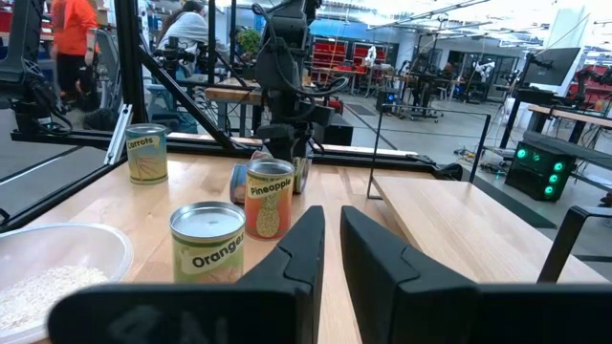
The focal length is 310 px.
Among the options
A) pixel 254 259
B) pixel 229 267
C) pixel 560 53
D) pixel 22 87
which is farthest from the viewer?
pixel 560 53

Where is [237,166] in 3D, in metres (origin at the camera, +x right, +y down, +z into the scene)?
(-0.114, -0.010, 0.512)

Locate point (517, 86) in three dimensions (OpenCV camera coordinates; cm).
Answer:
(237.7, -97.3, 345.6)

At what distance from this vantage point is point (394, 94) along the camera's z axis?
450.2 centimetres

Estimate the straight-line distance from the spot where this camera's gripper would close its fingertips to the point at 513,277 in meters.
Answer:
0.316

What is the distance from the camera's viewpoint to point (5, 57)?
679 millimetres

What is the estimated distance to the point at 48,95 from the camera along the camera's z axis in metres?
0.730

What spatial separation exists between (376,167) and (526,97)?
353.6 cm

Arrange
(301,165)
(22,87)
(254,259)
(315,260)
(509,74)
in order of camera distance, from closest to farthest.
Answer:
(315,260) → (254,259) → (301,165) → (22,87) → (509,74)

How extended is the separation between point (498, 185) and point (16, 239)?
12.113 ft

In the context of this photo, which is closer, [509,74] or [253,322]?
[253,322]

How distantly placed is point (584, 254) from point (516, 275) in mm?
2382

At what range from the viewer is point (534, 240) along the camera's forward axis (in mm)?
406

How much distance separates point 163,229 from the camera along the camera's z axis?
0.432 meters

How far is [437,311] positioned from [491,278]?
33.7cm

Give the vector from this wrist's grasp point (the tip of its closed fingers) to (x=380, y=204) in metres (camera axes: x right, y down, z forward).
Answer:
(0.127, 0.040, 0.472)

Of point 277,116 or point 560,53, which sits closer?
point 277,116

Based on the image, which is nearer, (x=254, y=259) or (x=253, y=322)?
(x=253, y=322)

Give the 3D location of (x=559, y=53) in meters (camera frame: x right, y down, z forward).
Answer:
(2.584, -1.224, 3.128)

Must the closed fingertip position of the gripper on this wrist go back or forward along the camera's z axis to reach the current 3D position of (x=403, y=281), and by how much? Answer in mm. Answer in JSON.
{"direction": "back", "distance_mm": 50}

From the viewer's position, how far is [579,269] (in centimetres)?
35.0

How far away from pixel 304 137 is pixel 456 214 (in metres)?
0.286

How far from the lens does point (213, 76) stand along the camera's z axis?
2.102 m

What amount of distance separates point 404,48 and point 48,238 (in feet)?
15.819

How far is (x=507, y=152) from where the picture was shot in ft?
11.411

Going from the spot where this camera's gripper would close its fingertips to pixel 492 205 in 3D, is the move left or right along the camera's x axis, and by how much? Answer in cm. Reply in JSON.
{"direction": "right", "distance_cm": 29.4}

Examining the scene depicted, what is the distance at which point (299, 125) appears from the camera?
0.545 metres
